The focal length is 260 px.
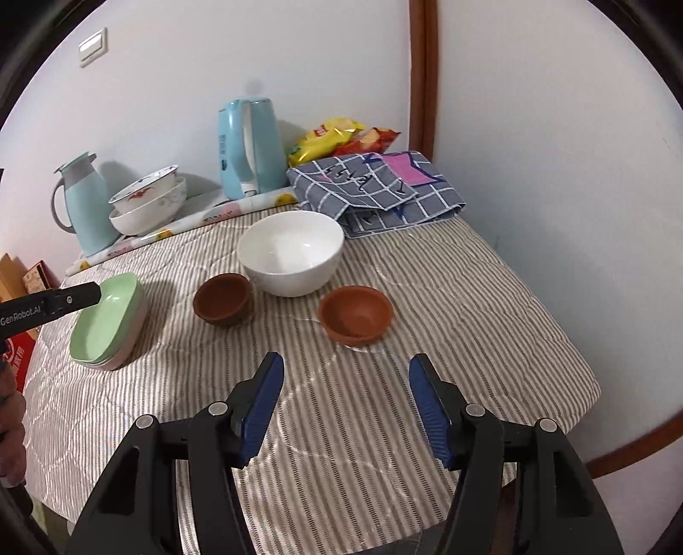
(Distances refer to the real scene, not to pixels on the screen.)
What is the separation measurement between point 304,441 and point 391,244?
28.3cm

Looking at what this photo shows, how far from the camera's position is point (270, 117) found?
406 millimetres

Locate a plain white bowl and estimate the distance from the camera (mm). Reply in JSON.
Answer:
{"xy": [290, 252], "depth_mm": 331}

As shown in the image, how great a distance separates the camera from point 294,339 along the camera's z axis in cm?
26.4

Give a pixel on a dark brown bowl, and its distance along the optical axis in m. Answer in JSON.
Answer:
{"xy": [222, 299], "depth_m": 0.291}

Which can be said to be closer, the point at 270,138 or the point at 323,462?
the point at 323,462

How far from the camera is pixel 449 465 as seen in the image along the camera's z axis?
2.28 inches

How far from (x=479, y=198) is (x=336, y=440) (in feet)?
1.82

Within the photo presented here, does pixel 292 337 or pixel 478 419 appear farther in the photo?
pixel 292 337

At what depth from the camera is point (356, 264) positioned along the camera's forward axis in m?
0.34

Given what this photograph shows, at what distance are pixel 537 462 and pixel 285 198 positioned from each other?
48.5cm

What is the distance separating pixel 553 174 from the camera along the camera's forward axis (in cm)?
29.7

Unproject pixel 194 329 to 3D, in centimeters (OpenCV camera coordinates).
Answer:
(-18.2, 4.7, 27.5)

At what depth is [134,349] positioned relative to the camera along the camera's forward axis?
0.25 metres

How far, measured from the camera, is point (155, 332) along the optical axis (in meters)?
0.27

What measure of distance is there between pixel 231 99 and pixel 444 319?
24.26 inches

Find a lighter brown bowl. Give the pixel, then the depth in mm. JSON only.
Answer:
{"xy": [357, 314], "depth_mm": 274}

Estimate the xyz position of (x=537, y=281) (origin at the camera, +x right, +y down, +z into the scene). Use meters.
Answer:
(0.362, -0.019, 0.402)

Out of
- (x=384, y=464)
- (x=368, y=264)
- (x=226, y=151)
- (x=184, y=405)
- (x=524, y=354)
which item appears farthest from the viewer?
(x=226, y=151)

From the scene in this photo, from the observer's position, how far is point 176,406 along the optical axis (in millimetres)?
204
